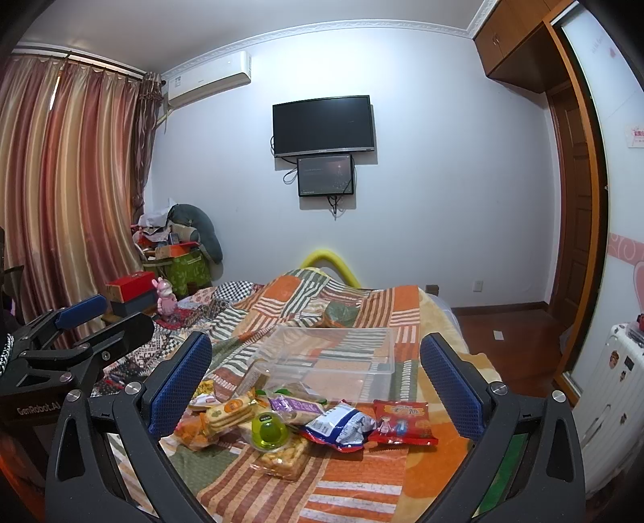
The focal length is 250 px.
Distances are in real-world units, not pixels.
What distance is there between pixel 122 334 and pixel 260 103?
2.106 meters

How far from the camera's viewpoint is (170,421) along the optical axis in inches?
2.69

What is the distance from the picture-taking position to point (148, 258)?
1653 mm

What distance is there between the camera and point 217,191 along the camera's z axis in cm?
190.6

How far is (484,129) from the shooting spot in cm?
138.3

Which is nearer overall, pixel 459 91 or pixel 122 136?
pixel 459 91

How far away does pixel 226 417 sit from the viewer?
29.1 cm

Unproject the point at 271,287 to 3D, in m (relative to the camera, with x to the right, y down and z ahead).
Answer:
(-0.181, 0.085, 1.044)

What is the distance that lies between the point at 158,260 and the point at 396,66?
2.369m

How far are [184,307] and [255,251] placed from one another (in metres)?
0.875

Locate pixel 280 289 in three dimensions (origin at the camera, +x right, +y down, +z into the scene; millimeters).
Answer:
(-143, 91, 1039)

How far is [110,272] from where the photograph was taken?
145.4cm

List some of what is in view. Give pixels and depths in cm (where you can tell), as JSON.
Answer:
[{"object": "clear plastic bin", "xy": [326, 354]}, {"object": "red packet", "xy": [402, 421], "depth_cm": 28.2}, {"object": "blue-and-white packet", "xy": [338, 426], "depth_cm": 27.1}, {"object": "green jelly cup", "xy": [268, 433], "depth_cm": 25.6}, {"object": "white suitcase", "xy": [620, 402]}]

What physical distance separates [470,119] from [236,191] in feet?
6.491

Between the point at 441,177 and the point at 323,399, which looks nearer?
the point at 323,399

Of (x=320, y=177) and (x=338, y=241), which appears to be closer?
(x=320, y=177)

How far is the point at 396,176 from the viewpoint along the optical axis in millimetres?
1634

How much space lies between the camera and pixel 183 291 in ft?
5.473
